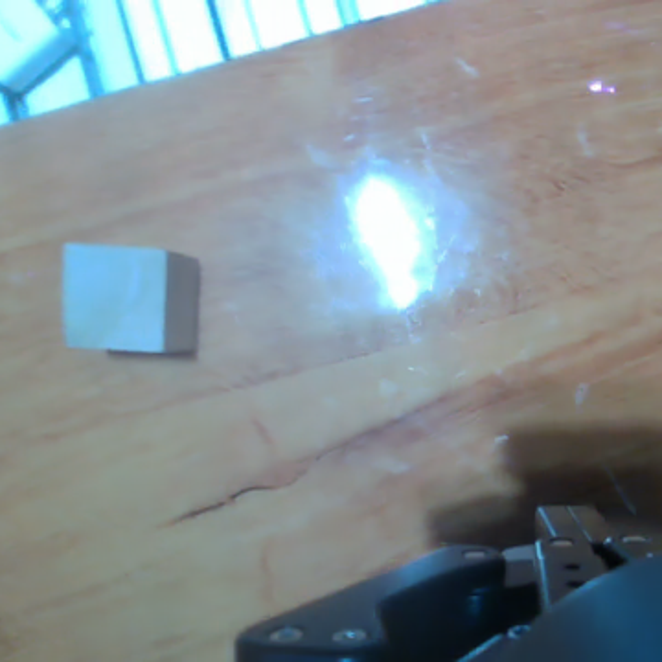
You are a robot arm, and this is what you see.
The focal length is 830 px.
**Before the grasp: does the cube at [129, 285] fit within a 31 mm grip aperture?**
no

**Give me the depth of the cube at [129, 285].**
387 mm from the camera.

